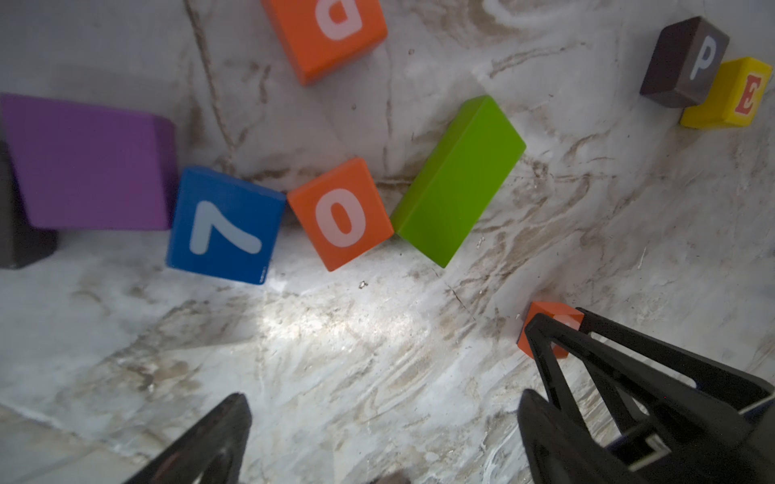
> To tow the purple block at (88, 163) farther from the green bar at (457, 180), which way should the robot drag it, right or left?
left
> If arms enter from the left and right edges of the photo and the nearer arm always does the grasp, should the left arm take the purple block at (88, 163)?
yes
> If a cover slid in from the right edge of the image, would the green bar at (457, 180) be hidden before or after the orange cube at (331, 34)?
before
